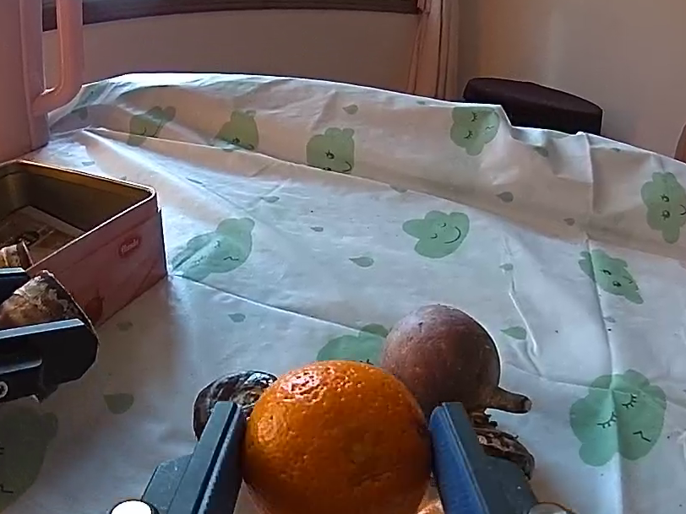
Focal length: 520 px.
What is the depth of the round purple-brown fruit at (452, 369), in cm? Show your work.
Real span ≈ 4.6 cm
Opposite edges: (406, 316), (489, 411)
Apparent span = √((489 − 406)² + (411 − 316)²) = 126 px
Depth = focal length × real span / apparent span = 520 × 4.6 / 126 = 19.0 cm
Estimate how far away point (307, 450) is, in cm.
10.2
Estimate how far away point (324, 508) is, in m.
0.10
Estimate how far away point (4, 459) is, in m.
0.16
